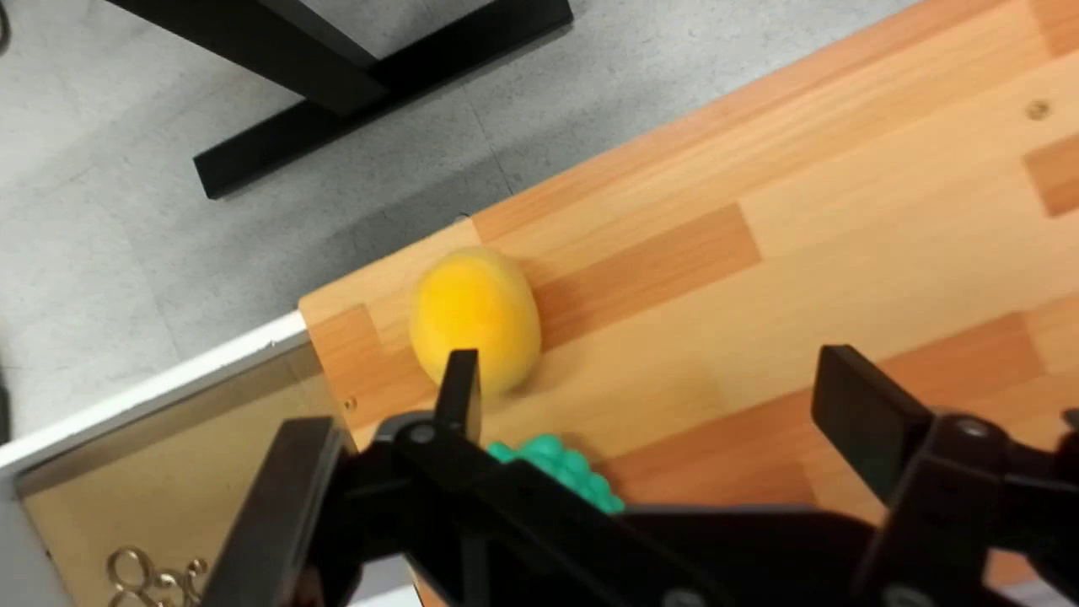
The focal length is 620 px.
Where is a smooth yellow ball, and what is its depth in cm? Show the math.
Pixel: (474, 304)
Endpoints: (410, 321), (539, 321)
Apparent size = 539 − 410 = 129 px
Physical size ≈ 5.8 cm
Distance from the camera = focal length × physical size / apparent size = 620 × 5.8 / 129 = 27.9 cm
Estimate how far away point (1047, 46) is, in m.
0.254
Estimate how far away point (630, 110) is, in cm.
84.0
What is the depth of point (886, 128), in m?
0.268
